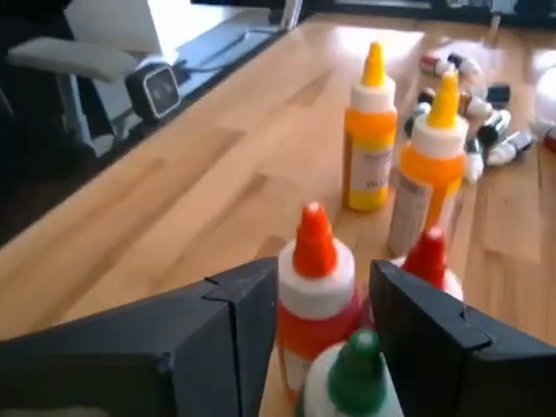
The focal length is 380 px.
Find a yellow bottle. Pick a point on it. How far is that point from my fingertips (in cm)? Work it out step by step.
Where the fingertips would meet: at (329, 272), depth ≈ 10.9 cm
Yellow bottle: at (372, 110), depth ≈ 23.3 cm
Ahead = object depth − fingertip depth = 23.3 − 10.9 = 12.4 cm
Right of the fingertips ≈ 3.9 cm
Down from the fingertips ≈ -7.9 cm
Straight-line distance = √(ahead² + right² + down²) = √(12.4² + 3.9² + (-7.9)²) = 15.2 cm
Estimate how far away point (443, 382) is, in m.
0.065
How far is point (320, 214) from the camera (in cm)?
12.3
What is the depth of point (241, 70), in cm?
50.7
